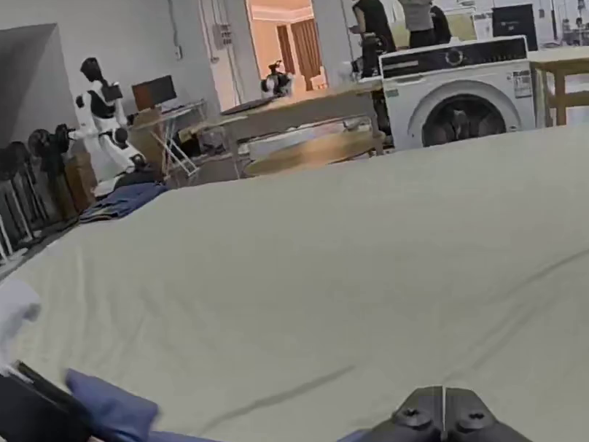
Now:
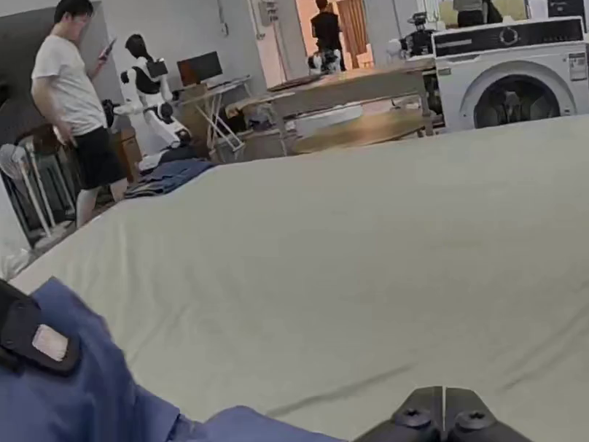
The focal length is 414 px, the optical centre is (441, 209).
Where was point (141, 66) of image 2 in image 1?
[96, 89]
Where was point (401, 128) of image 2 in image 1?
[352, 149]
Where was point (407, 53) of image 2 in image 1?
[358, 75]
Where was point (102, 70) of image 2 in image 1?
[58, 94]
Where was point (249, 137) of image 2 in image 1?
[203, 161]
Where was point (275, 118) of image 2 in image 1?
[228, 142]
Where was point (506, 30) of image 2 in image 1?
[452, 51]
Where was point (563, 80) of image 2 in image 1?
[508, 98]
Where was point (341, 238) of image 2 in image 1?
[287, 256]
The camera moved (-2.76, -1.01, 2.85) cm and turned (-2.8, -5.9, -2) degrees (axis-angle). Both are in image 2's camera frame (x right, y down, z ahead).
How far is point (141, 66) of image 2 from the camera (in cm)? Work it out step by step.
Match in image 1: (96, 89)
Lens distortion: too large to triangulate
Estimated depth ≈ 307.3 cm
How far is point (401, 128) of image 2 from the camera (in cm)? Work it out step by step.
Match in image 1: (352, 149)
Lens distortion: small
Corrected for the turn = (352, 149) rotated by (2.8, 5.9, 2) degrees = (398, 127)
Parallax in x = 398 − 401 = -3 px, too small to triangulate
Estimated depth ≈ 193.8 cm
